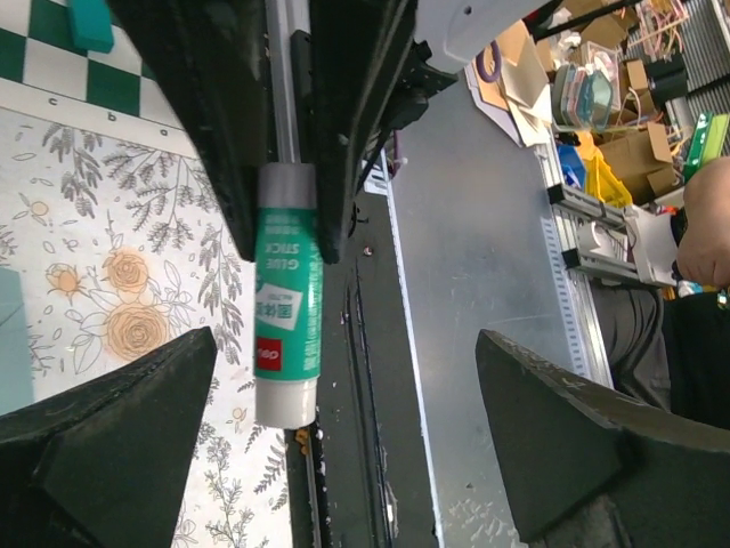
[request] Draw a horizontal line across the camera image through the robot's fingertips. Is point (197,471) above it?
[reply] Nope.
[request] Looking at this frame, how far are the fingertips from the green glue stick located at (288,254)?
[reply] Around 3.3 centimeters.
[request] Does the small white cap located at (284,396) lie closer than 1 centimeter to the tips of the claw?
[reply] Nope.
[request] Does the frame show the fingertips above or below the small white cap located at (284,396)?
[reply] Above.
